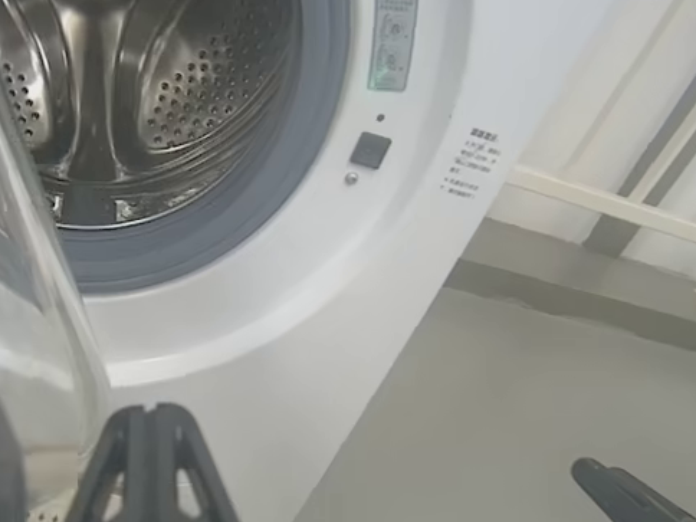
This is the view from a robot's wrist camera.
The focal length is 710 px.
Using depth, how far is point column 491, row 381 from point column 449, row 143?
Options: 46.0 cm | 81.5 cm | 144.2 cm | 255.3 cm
81.5 cm

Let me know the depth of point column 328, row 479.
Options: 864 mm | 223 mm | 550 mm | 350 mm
864 mm

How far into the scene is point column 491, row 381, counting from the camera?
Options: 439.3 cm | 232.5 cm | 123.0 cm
123.0 cm

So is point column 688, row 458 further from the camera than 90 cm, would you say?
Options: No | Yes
Yes

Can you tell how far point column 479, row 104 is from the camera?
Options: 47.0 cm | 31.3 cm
47.0 cm

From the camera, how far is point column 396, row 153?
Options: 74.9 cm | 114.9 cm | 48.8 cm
48.8 cm

